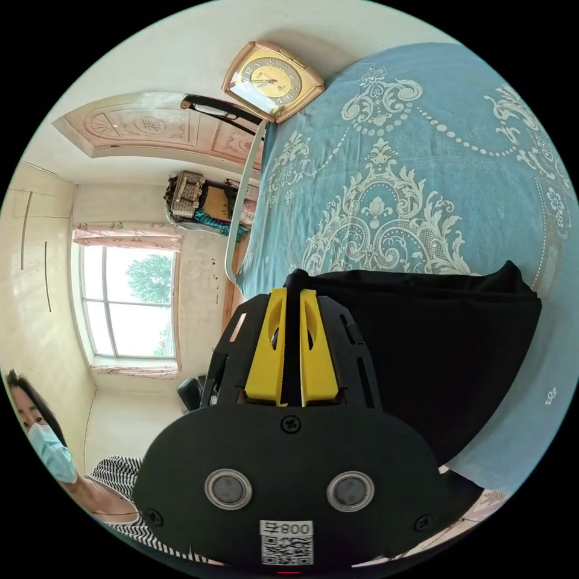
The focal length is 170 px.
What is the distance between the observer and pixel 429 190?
0.561ft

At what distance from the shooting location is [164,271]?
2322 mm

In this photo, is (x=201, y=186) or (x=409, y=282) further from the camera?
(x=201, y=186)

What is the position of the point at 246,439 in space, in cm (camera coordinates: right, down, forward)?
(-1.4, 4.4, 3.9)

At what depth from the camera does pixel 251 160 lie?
2.024ft

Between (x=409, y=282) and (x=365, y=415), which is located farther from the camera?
(x=409, y=282)

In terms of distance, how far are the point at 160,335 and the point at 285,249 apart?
341.1 centimetres

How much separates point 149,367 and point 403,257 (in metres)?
3.994

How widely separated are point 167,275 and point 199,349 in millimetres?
1528

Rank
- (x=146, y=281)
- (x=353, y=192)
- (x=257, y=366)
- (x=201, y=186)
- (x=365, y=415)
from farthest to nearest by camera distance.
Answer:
(x=146, y=281) → (x=201, y=186) → (x=353, y=192) → (x=257, y=366) → (x=365, y=415)

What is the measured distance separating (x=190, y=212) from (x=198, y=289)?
1376 mm

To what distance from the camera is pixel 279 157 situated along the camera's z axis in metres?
0.556

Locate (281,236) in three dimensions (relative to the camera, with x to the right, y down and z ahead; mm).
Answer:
(-34, -179, 509)

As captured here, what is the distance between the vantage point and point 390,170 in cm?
21.9

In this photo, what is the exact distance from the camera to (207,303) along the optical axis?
2.748 meters

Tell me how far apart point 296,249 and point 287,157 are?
0.393 meters

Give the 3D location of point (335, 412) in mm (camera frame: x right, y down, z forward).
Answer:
(14, 39, 48)

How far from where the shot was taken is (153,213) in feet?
6.007

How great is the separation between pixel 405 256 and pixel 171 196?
223.4cm

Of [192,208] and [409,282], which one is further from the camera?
[192,208]

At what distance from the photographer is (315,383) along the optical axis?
0.206 feet

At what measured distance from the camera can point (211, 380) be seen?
6.3 centimetres

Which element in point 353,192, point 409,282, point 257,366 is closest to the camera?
point 257,366
